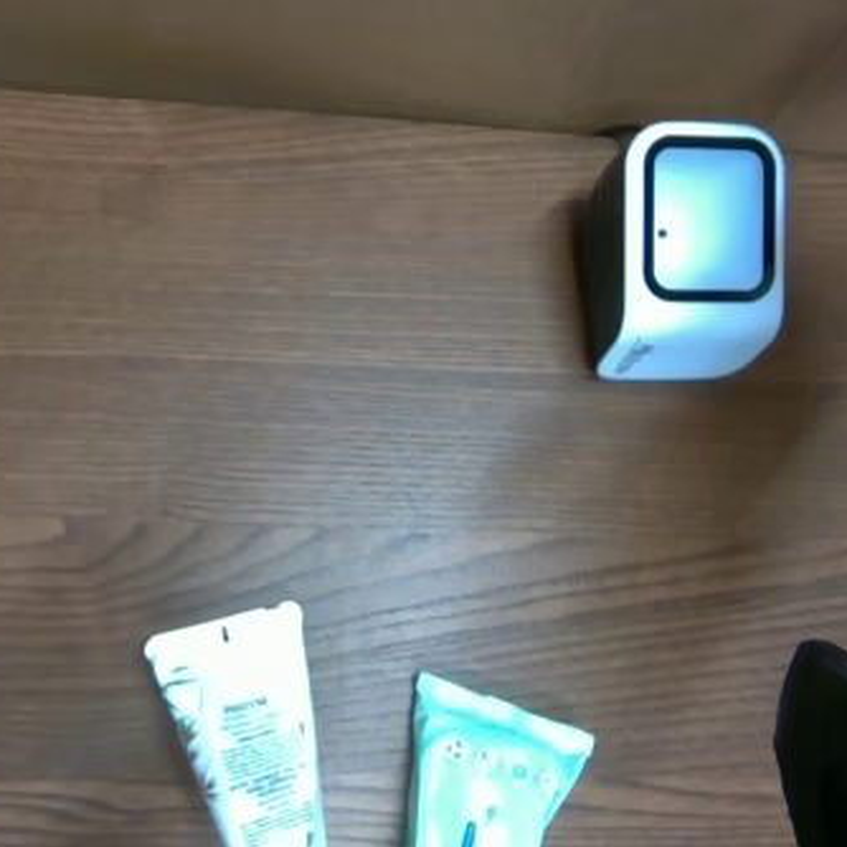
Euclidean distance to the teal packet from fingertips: 33.3 cm.
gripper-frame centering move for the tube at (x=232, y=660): Left by 4.6 cm / down by 20.9 cm.
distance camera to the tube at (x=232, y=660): 38.5 cm.
